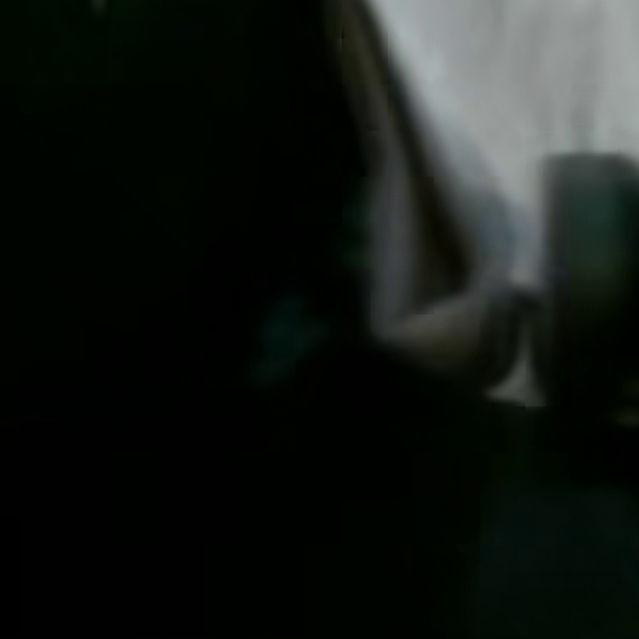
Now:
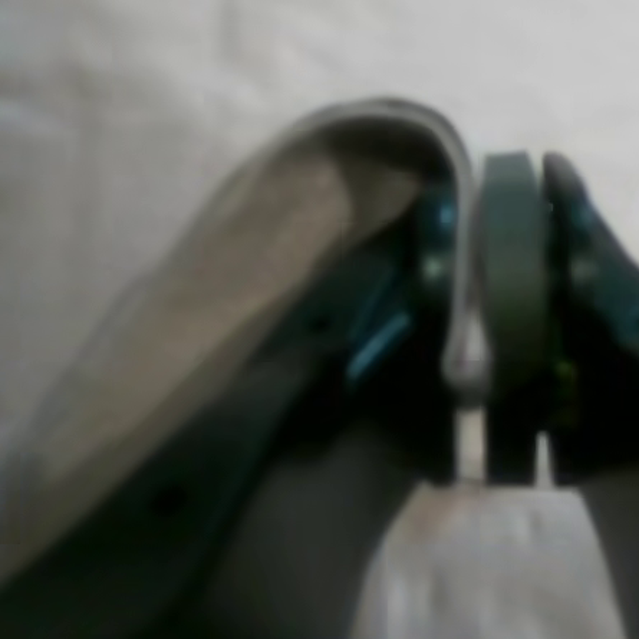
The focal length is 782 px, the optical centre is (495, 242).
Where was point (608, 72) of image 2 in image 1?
out of view
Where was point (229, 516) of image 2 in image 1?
on the gripper
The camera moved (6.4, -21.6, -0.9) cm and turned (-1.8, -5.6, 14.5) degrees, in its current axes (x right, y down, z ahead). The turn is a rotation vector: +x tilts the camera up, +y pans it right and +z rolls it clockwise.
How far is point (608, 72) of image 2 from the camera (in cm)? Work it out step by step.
Match in image 1: out of view, so can't triangulate
Depth: about 19.1 cm
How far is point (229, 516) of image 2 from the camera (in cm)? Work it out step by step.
Match in image 1: it moves with the camera, so can't triangulate
Depth: about 6.2 cm
